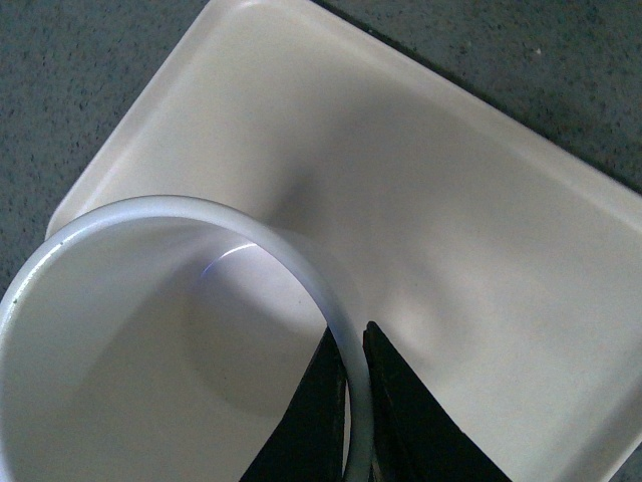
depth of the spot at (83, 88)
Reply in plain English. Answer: Relative to the camera, the spot at (83, 88) sits at a depth of 26.1 cm.
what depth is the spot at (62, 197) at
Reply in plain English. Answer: The spot at (62, 197) lies at roughly 25.0 cm from the camera.
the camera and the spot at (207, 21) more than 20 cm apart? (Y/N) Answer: Y
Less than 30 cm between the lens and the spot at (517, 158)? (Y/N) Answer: Y
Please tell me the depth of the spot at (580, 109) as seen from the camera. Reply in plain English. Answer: From the lens, the spot at (580, 109) is about 19.7 cm away.
